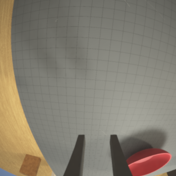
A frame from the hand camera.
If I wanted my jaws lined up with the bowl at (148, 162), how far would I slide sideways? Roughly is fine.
Right 14 centimetres.
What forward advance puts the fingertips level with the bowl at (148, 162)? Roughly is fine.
6 centimetres.
